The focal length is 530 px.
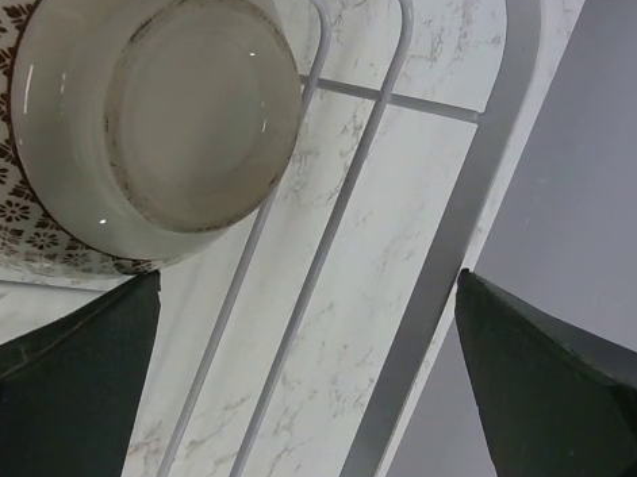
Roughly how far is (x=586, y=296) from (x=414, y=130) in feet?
0.800

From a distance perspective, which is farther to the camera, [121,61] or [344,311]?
[344,311]

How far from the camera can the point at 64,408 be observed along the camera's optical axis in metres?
0.094

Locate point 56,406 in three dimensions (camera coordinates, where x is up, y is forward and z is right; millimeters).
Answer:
(-29, 91, -45)

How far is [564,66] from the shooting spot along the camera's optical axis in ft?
1.649

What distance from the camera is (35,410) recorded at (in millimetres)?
85

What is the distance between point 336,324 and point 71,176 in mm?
237

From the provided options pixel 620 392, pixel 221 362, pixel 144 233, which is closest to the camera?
pixel 620 392

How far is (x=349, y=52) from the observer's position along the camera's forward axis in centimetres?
25.5

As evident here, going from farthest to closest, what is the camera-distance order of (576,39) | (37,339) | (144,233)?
(576,39) > (144,233) > (37,339)

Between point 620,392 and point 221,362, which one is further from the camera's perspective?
point 221,362

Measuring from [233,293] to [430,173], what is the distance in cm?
16.2

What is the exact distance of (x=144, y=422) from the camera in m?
0.237

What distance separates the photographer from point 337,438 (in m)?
0.369

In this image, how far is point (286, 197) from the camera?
0.256 m

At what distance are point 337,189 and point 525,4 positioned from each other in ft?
0.529

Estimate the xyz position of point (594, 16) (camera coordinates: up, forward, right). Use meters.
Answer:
(0.213, 0.495, 0.264)

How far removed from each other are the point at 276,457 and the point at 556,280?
292 millimetres

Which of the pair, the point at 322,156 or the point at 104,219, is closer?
the point at 104,219

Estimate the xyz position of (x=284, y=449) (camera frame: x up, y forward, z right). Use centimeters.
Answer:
(-12.7, 32.6, -2.1)

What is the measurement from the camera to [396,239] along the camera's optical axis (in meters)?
0.342

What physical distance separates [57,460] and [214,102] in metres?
0.075

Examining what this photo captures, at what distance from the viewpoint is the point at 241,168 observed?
0.126 meters
